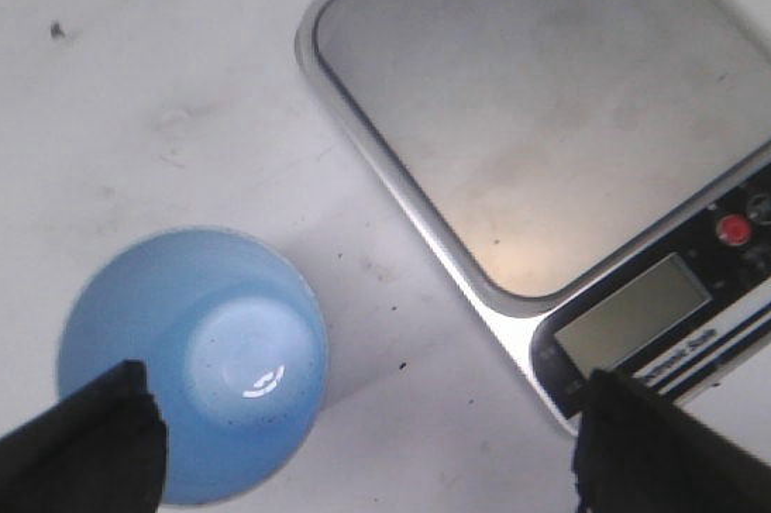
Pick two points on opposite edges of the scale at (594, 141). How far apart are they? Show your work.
Physical span ~ 14.0 cm
Edges: (434, 250), (746, 24)
Apparent span = sqrt((746 - 434)**2 + (250 - 24)**2) = 385 px
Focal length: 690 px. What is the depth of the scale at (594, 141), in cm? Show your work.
Depth = focal length * physical span / apparent span = 690 * 14.0 / 385 = 25.1 cm
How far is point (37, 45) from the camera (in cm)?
29.9
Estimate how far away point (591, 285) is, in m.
0.25
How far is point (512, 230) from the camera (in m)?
0.24
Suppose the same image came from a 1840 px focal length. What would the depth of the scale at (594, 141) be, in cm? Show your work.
Depth = focal length * physical span / apparent span = 1840 * 14.0 / 385 = 66.9 cm
